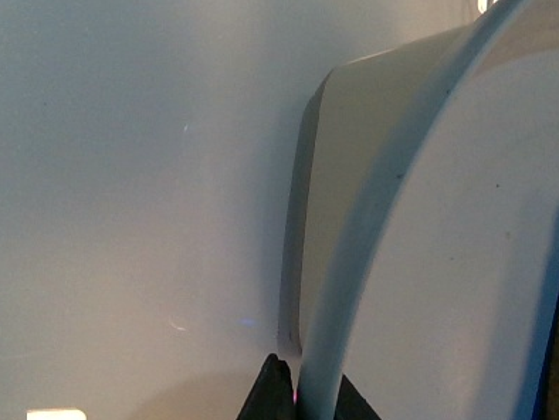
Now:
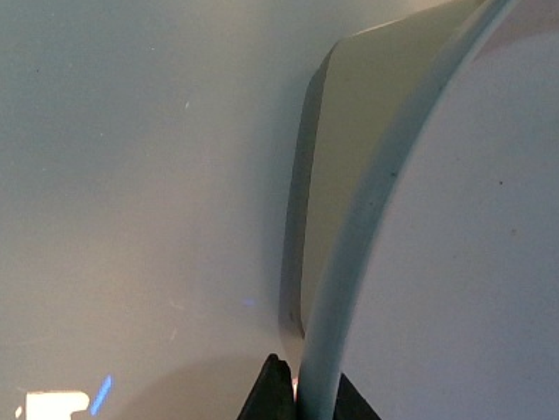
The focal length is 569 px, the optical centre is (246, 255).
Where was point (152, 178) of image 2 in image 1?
[153, 200]
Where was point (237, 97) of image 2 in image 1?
[235, 121]
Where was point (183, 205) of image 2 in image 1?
[183, 226]
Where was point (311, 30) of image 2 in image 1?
[306, 57]
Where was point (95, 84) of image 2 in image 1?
[98, 108]
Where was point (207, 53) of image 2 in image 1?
[207, 78]
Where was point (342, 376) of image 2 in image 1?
on the gripper
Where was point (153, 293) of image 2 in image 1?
[153, 313]
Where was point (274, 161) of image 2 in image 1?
[271, 183]
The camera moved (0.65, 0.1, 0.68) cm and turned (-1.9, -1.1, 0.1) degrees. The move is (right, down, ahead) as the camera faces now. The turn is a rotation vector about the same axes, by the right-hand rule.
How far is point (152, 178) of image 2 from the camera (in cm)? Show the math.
Match in image 1: (153, 200)
Lens distortion: small
With the camera's turn undone = (153, 200) rotated by (1.9, 1.1, -0.1) degrees = (164, 181)
Parallax in x = 164 - 152 = 12 px
Pixels from centre = 164 - 246 = -82 px
Depth = (focal length · move right - pixels from centre · move ahead) / parallax = (569 · 0.65 - (-82) · 0.68) / 12 = (369.85 - (-55.76)) / 12 = 425.61 / 12 = 35.5 cm
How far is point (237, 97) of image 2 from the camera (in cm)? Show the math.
Match in image 1: (235, 121)
Lens distortion: small
With the camera's turn undone = (235, 121) rotated by (1.9, 1.1, -0.1) degrees = (246, 101)
Parallax in x = 246 - 237 = 9 px, too small to triangulate
Depth ≈ 39.3 cm
